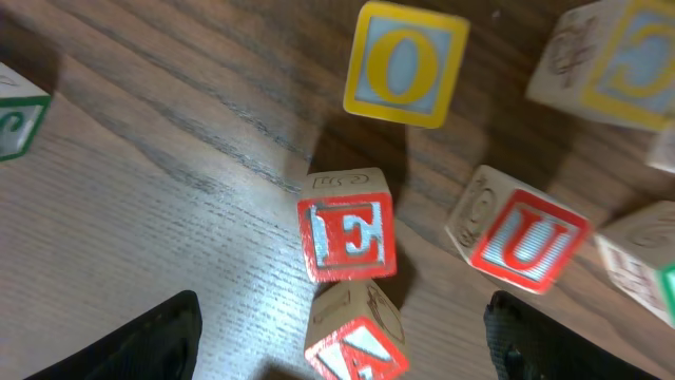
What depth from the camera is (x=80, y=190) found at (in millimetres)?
140

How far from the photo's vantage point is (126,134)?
0.436 feet

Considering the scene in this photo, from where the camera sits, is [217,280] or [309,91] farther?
[217,280]

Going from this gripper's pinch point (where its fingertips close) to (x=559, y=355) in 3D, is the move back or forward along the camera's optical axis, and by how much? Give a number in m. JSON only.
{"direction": "back", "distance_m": 0.034}

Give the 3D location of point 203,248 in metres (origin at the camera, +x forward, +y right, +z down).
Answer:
(0.147, -0.059, 0.025)

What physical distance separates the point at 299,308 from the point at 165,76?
11.1 cm

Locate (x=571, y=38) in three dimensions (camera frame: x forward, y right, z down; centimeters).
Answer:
(10.7, 7.3, -4.8)

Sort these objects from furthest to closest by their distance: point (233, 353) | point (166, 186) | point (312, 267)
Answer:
point (233, 353) → point (166, 186) → point (312, 267)

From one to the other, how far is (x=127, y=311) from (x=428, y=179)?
150mm

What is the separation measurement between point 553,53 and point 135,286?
0.192 meters

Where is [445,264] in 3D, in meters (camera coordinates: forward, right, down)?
(0.147, 0.045, 0.032)

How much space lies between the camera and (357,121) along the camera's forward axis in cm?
12.9

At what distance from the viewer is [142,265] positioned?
0.151 metres

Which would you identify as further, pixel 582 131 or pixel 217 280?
pixel 217 280

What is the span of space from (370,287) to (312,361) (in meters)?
0.036

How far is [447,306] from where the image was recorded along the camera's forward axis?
15.4 centimetres

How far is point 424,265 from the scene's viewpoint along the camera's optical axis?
14.8cm

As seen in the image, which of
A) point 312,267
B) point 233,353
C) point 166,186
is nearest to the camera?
point 312,267

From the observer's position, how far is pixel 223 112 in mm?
130

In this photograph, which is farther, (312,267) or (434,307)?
(434,307)

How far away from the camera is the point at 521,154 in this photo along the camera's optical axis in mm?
132

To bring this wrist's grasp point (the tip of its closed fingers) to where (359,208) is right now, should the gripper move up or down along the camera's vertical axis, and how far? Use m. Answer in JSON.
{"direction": "up", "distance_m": 0.028}

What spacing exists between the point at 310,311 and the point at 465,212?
0.252 ft

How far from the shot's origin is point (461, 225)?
12.7cm

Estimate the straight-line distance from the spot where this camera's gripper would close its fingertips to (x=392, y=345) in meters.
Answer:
0.041

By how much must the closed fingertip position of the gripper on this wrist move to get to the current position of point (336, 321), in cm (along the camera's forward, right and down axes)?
(3.2, 0.0, 1.5)

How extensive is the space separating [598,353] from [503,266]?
0.181 feet
